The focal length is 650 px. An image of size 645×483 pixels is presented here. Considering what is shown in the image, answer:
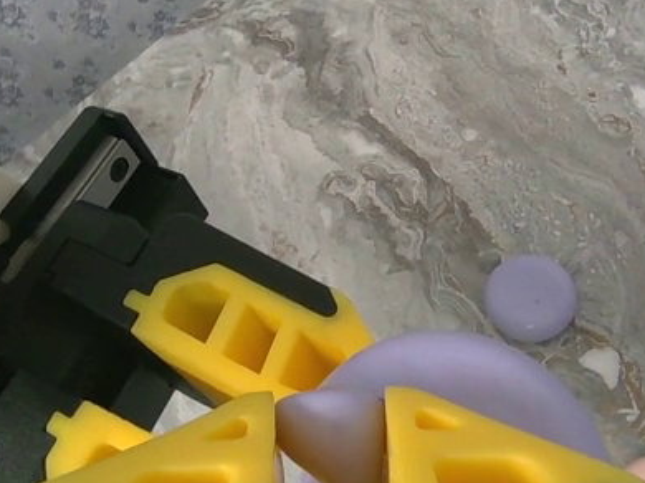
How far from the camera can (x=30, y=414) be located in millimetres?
128

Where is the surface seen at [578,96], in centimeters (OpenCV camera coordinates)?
(17.4, -9.8, 42.9)

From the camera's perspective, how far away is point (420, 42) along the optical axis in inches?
20.09

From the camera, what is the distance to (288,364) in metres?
0.122

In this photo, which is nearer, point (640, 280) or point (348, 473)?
point (348, 473)

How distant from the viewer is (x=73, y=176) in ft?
0.479

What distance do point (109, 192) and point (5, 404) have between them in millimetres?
51

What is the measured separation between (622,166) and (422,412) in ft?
1.171

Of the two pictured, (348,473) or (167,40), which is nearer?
(348,473)

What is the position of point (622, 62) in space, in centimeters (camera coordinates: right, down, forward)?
(20.6, -12.3, 43.0)

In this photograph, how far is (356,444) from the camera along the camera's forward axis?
0.086 metres

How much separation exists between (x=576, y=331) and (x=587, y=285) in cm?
2.8

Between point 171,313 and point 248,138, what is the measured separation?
0.411 m

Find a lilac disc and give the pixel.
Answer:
(531, 298)

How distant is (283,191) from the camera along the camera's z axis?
1.578 feet

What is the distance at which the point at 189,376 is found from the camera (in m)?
0.129

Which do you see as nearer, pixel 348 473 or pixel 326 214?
pixel 348 473

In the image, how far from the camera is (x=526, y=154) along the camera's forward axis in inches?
16.56

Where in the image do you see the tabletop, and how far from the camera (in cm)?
(587, 32), 45.3 cm
